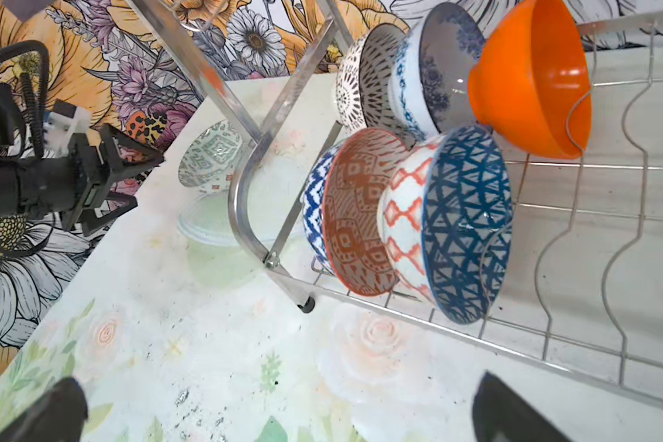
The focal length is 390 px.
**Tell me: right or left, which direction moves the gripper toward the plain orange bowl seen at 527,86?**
right

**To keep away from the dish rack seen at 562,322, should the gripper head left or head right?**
left

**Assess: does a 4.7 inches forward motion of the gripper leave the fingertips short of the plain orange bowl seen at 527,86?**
yes

